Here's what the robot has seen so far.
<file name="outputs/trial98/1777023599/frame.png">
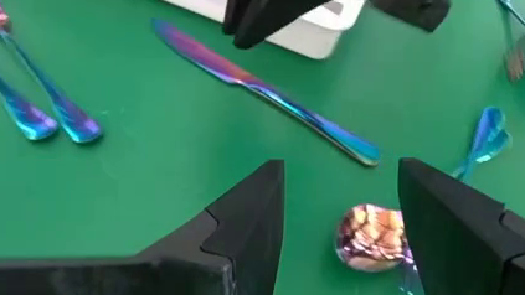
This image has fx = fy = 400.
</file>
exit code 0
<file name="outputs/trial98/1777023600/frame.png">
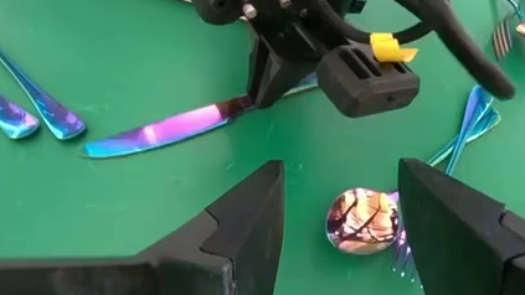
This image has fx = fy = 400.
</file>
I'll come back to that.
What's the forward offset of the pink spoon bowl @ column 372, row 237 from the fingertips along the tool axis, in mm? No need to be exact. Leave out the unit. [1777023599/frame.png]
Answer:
111
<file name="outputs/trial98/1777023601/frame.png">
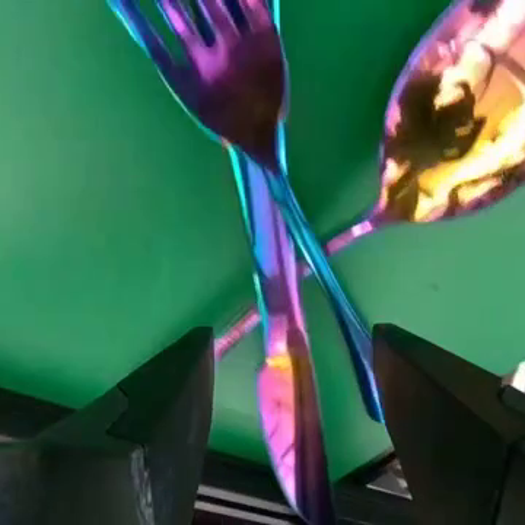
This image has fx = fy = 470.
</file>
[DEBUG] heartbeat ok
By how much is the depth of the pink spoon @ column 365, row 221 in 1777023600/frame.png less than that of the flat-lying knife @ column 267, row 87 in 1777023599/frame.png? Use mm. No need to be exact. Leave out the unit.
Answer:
92
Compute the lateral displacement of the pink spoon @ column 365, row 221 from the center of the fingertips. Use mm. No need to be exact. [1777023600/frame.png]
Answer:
25 right
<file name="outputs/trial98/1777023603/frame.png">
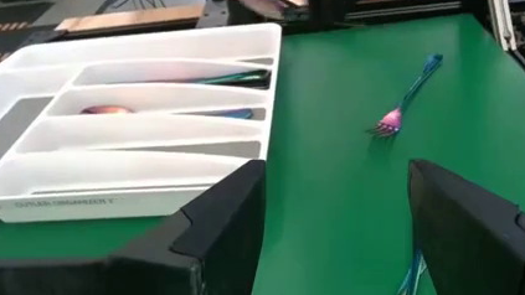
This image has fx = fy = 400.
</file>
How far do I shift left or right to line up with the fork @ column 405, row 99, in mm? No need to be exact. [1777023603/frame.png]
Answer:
104 right
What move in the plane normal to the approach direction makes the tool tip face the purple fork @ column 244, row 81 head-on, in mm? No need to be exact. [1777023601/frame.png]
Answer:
11 left and 58 up
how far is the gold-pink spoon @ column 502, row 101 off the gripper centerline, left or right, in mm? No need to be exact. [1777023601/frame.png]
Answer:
50 right
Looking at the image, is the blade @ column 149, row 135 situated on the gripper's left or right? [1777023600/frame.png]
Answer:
left
